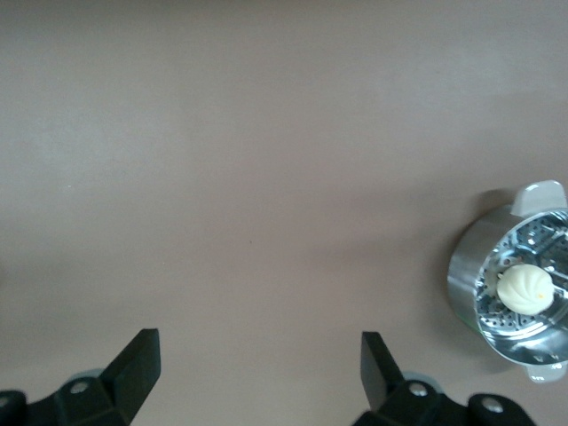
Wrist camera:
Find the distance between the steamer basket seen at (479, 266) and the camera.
48.1 centimetres
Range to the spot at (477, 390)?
60.2 centimetres
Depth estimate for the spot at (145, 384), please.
13.5 centimetres
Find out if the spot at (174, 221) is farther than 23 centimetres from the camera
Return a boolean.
true
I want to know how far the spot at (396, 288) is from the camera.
55.6 centimetres
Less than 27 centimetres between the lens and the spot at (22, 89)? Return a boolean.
false
